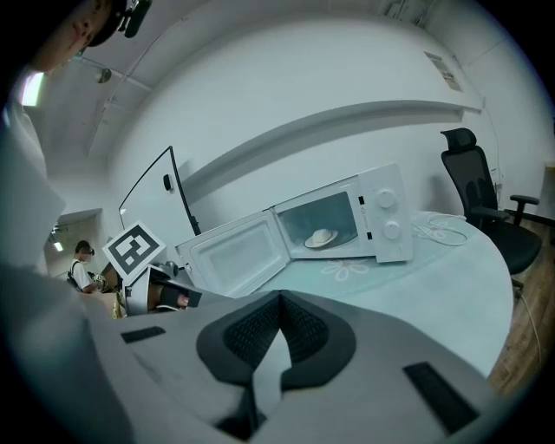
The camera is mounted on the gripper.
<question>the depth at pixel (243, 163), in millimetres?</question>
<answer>940</answer>
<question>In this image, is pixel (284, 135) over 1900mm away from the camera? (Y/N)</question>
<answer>N</answer>
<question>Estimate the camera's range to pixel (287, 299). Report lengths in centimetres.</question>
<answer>9</answer>
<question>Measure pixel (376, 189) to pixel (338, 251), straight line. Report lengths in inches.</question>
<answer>9</answer>
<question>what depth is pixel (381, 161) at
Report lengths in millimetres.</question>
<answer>751</answer>
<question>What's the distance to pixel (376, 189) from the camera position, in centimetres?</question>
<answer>25</answer>
